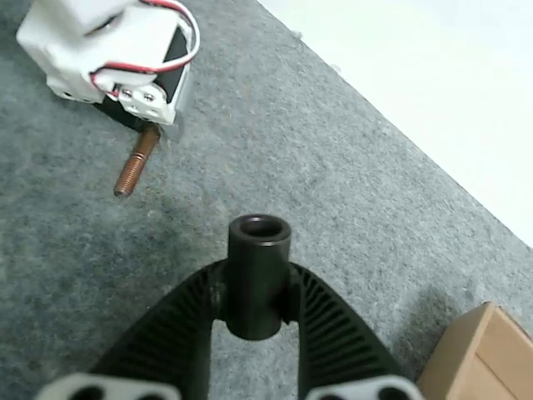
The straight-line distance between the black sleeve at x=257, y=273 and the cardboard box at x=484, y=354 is 9 inches.
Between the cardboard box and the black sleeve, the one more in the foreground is the black sleeve.
